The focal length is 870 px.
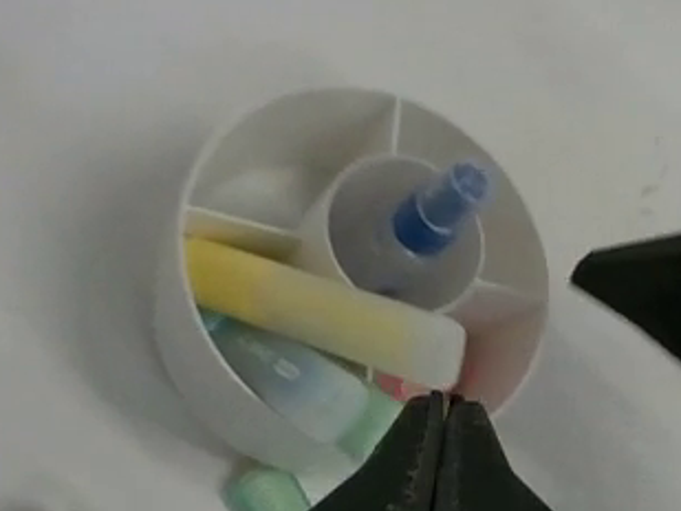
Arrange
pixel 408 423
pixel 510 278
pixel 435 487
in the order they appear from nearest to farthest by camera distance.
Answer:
pixel 435 487 → pixel 408 423 → pixel 510 278

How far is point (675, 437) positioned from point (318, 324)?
268 mm

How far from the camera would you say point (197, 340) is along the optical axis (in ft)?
1.002

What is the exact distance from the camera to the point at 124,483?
0.359 meters

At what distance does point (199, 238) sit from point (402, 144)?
0.327 feet

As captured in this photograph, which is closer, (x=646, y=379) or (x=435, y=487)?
(x=435, y=487)

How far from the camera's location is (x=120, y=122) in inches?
16.48

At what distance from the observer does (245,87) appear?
448 mm

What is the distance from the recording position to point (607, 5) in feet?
1.858

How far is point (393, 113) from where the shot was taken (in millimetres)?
355

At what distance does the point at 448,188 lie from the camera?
276mm

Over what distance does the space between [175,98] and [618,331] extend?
26.2 cm

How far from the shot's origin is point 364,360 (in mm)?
282

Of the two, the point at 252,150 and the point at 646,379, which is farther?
the point at 646,379

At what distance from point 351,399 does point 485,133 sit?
25.9 cm

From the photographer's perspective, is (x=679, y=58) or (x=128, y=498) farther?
(x=679, y=58)

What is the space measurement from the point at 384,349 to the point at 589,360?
219 mm

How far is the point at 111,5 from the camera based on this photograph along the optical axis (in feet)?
1.443

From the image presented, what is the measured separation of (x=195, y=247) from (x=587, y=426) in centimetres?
23.7

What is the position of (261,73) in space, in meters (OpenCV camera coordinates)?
(-0.038, -0.091, 0.453)

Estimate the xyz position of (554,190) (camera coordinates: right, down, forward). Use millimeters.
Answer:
(124, -38, 492)

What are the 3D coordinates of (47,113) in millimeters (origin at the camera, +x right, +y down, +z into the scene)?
(-126, -61, 408)

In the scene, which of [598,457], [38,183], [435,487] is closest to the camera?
[435,487]
